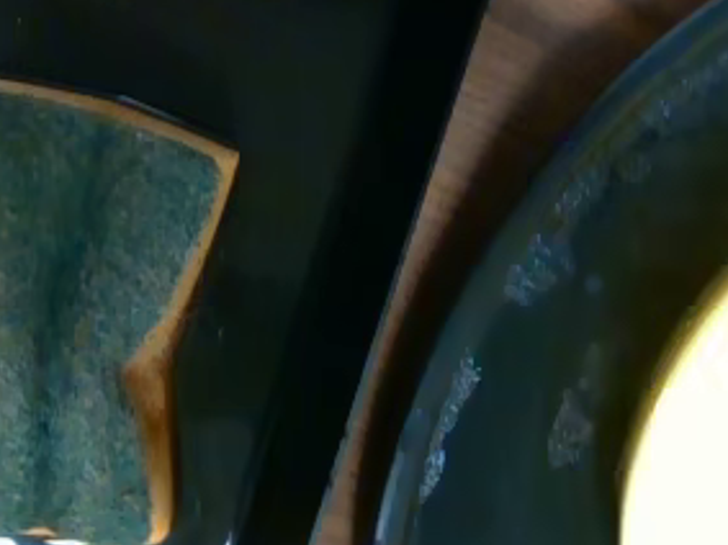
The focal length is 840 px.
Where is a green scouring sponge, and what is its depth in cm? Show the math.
Pixel: (96, 188)
Edge pixels: (35, 532), (107, 101)
Apparent size = √((107 - 35)² + (532 - 101)²) = 437 px
Real size ≈ 8.8 cm
Depth = focal length × real size / apparent size = 840 × 8.8 / 437 = 16.9 cm
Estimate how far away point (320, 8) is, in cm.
18.9
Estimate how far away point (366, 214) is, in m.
0.194
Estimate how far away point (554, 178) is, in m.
0.200
